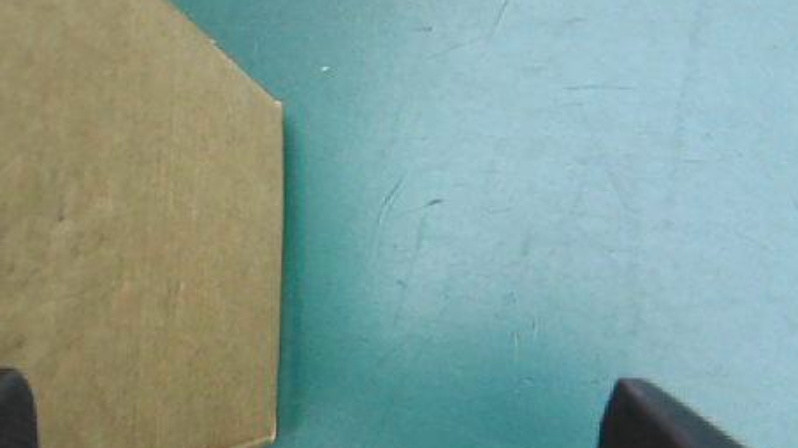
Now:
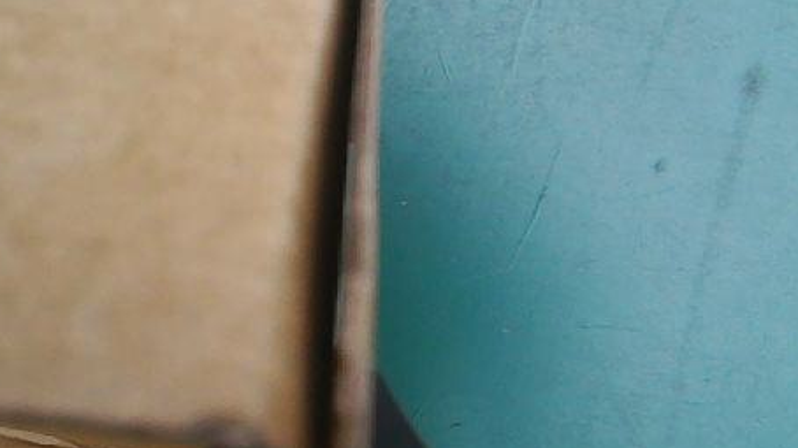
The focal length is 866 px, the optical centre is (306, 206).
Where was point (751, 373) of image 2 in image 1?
[756, 124]
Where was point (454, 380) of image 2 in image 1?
[433, 154]
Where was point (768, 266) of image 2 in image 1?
[770, 10]
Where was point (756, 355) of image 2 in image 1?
[761, 105]
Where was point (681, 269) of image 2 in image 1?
[675, 21]
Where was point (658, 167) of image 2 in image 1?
out of view
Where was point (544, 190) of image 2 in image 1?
out of view
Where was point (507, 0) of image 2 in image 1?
out of view
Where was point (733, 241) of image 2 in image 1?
out of view
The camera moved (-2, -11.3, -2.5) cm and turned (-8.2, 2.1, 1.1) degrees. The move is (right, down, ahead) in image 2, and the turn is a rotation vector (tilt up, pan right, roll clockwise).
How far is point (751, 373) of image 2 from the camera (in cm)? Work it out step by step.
Match in image 1: (756, 124)
Lens distortion: small
Without the rotation = (756, 124) rotated by (8.2, -2.1, -1.1) degrees = (724, -9)
Parallax in y = -9 - 373 = -382 px
Pixels from centre = -9 - 206 = -215 px
Depth = (focal length * move down - pixels from centre * move ahead) / parallax = (866 * (-11.3) - (-215) * (-2.5)) / (-382) = (-9785.8 - 537.5) / (-382) = -10323.3 / (-382) = 27.0 cm
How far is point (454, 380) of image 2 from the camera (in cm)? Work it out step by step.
Match in image 1: (433, 154)
Lens distortion: small
Without the rotation = (433, 154) rotated by (8.2, -2.1, -1.1) degrees = (401, 26)
Parallax in y = 26 - 380 = -354 px
Pixels from centre = 26 - 206 = -180 px
Depth = (focal length * move down - pixels from centre * move ahead) / parallax = (866 * (-11.3) - (-180) * (-2.5)) / (-354) = (-9785.8 - 450) / (-354) = -10235.8 / (-354) = 28.9 cm
